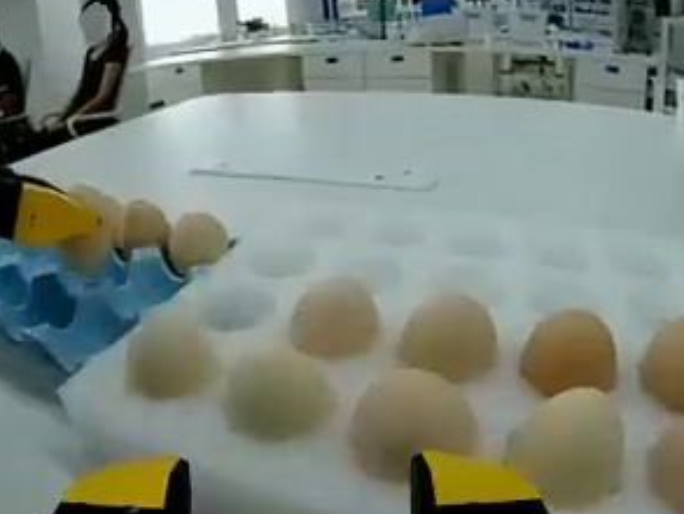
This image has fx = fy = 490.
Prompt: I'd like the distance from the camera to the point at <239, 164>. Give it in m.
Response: 0.607 metres from the camera.

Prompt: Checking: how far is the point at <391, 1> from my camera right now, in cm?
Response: About 547.6 centimetres.

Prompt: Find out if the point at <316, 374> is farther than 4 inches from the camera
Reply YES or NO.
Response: YES

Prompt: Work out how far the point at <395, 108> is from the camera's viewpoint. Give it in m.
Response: 0.888 metres, roughly.

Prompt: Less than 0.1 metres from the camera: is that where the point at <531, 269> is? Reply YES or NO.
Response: NO

